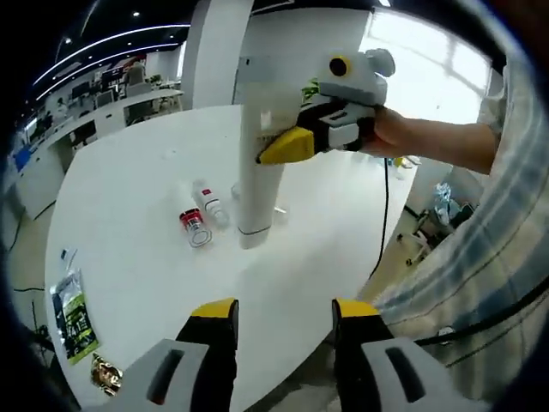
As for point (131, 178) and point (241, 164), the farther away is point (131, 178).
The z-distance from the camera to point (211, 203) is 30.3 centimeters.
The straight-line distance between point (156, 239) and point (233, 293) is 16.4 centimeters.
